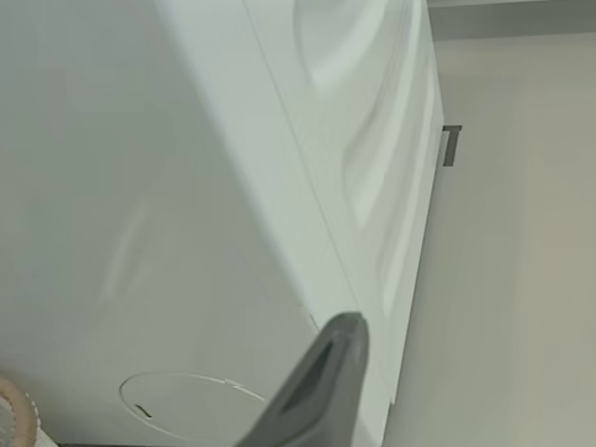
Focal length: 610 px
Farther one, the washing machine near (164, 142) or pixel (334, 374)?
the washing machine near (164, 142)
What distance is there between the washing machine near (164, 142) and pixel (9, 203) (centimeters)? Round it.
9 centimeters
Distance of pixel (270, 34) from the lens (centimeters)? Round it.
30 centimeters
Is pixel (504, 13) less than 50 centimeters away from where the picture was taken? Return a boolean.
false
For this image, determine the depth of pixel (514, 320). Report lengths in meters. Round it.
0.53 meters
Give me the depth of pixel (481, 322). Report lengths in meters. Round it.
0.54 meters
